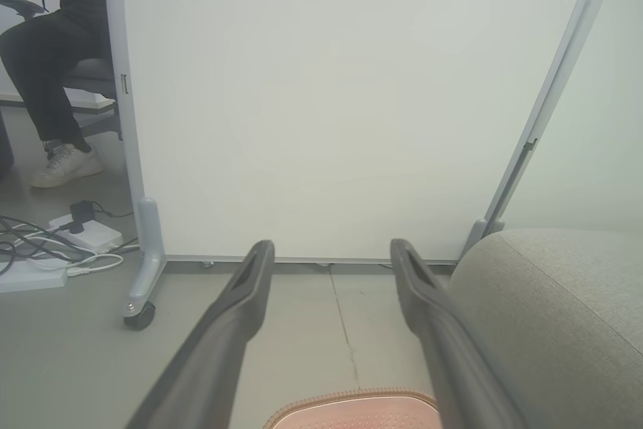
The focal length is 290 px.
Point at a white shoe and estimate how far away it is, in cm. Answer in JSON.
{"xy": [73, 164], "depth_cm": 116.7}
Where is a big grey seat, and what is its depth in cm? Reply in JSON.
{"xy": [587, 304], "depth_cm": 41.9}
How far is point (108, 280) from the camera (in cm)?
73.3
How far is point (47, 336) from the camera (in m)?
0.569
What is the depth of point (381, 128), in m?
0.695
